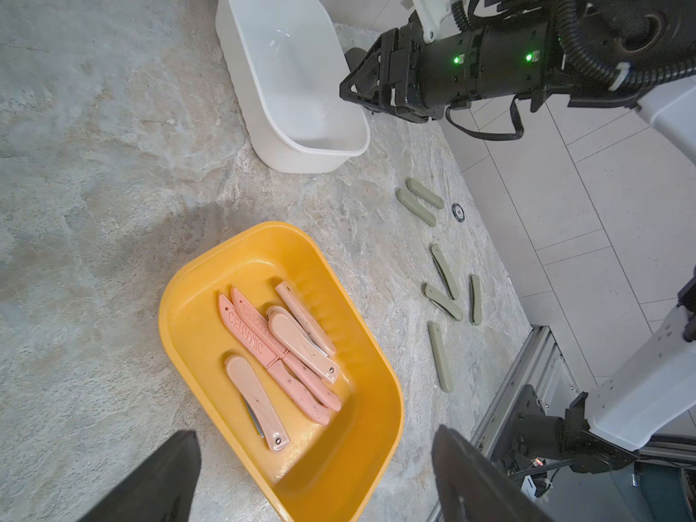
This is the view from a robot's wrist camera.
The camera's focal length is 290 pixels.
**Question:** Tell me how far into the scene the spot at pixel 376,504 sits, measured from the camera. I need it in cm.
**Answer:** 32.4 cm.

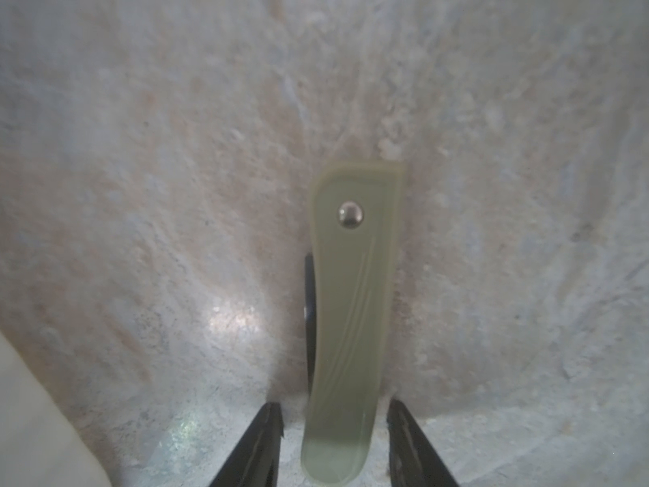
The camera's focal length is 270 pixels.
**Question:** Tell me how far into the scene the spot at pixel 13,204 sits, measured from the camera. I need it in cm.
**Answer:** 7.3 cm.

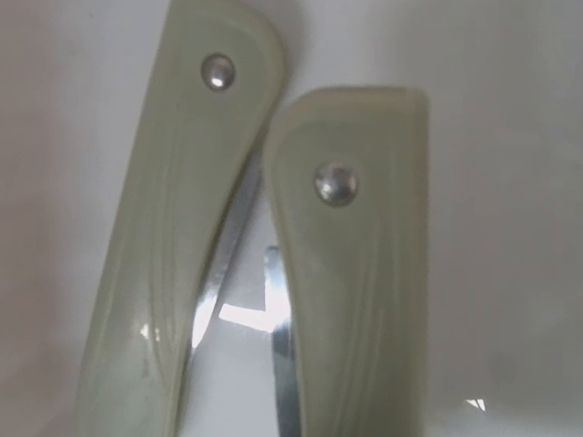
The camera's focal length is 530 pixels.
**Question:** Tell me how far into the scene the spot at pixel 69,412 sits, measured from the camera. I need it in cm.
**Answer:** 12.9 cm.

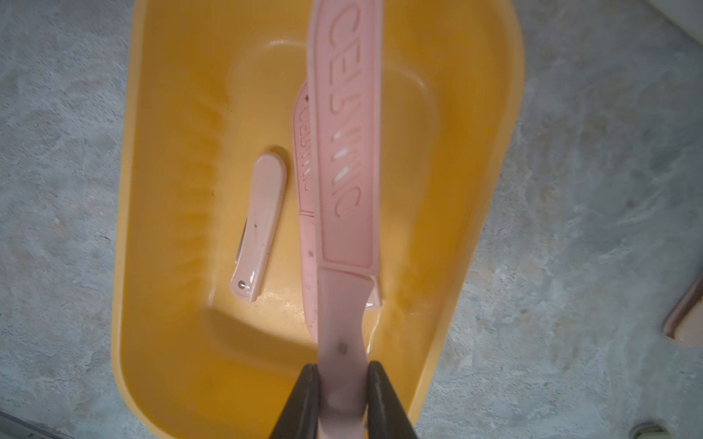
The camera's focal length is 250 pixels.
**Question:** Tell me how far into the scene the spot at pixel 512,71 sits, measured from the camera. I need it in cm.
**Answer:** 9.9 cm.

